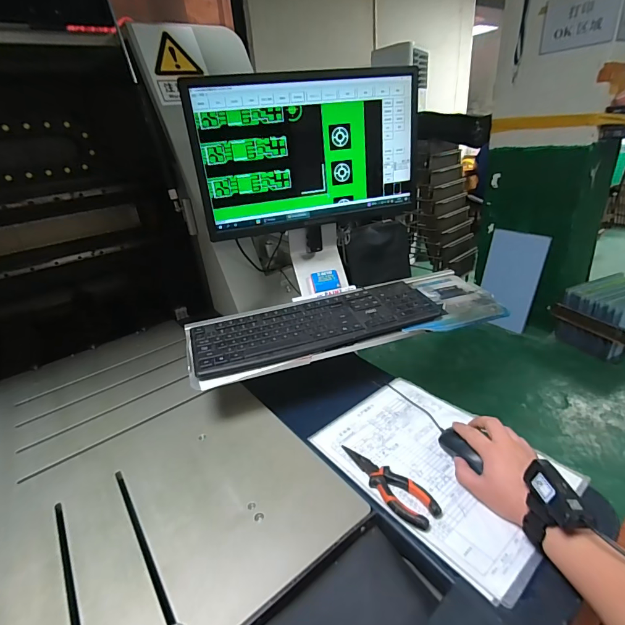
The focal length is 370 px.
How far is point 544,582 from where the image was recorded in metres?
0.379

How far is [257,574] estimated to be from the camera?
404mm

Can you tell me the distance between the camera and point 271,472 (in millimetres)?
527

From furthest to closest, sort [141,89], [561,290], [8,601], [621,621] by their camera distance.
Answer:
[561,290], [141,89], [8,601], [621,621]

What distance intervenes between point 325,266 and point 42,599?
67.2 cm

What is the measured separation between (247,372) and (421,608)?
1.201 ft

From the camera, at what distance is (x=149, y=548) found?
0.438m

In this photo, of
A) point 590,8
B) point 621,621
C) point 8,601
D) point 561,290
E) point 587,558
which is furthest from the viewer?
point 561,290

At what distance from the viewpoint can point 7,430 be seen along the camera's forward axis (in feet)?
2.173

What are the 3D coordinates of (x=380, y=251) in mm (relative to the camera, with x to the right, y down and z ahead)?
(471, -428, 2567)

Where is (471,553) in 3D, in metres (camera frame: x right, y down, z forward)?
(0.177, 0.268, 0.412)

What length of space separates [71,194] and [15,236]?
0.620 ft

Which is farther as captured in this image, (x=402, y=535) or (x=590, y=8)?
(x=590, y=8)

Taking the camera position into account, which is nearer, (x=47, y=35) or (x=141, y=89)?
(x=141, y=89)

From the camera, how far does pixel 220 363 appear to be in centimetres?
58.6

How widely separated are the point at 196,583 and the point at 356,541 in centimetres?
18.5

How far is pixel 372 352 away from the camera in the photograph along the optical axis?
237.1cm

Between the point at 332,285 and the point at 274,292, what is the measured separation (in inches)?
9.52

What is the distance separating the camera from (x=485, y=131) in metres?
2.195

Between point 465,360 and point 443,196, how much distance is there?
1.126 meters

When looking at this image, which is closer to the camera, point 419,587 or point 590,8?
point 419,587

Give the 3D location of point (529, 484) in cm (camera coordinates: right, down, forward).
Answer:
(24.0, 19.0, 40.7)

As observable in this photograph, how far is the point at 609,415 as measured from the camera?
172.1cm
